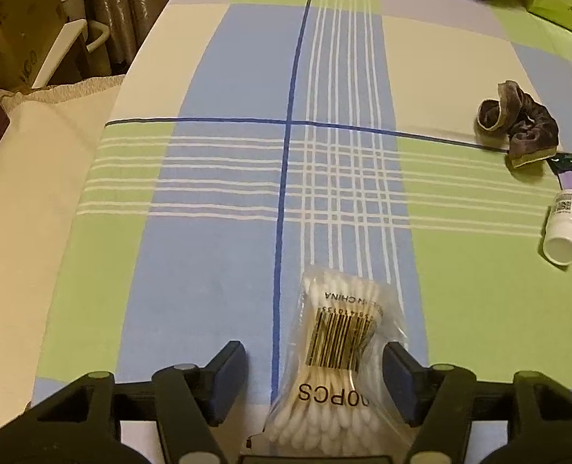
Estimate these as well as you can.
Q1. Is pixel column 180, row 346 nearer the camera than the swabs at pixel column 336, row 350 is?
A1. No

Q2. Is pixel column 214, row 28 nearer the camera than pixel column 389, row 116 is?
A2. No

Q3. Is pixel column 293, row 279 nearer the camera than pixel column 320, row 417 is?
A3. No

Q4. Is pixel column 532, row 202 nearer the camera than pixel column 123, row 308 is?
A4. No

